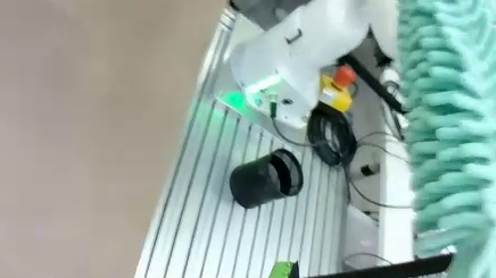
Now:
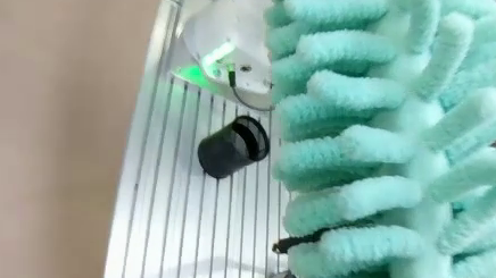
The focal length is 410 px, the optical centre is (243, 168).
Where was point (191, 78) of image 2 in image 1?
[233, 104]
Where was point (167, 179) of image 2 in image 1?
[197, 203]
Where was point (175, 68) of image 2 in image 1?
[218, 92]
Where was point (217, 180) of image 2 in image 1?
[245, 210]
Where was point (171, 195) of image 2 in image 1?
[198, 219]
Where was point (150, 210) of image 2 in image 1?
[176, 232]
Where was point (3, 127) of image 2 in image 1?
[44, 130]
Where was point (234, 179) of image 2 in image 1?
[262, 211]
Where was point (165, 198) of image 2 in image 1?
[192, 221]
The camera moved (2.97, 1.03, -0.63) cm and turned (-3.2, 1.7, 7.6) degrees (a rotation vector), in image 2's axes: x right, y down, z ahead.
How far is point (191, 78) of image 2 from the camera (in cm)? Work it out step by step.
Same point in image 1: (233, 104)
Lens distortion: small
Corrected for the turn = (233, 104) rotated by (3.2, -1.7, -7.6) degrees = (211, 83)
Parallax in x = 211 − 191 = 20 px
Pixels from centre = 211 − 243 = -32 px
Depth = (focal length × move right − pixels from centre × move ahead) / parallax = (410 × 2.97 − (-32) × (-0.63)) / 20 = (1217.7 − 20.16) / 20 = 1197.54 / 20 = 59.9 cm
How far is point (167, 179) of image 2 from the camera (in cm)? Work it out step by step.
Same point in image 1: (197, 203)
Lens distortion: small
Corrected for the turn = (197, 203) rotated by (3.2, -1.7, -7.6) degrees = (188, 187)
Parallax in x = 188 − 167 = 21 px
Pixels from centre = 188 − 243 = -55 px
Depth = (focal length × move right − pixels from centre × move ahead) / parallax = (410 × 2.97 − (-55) × (-0.63)) / 21 = (1217.7 − 34.65) / 21 = 1183.05 / 21 = 56.3 cm
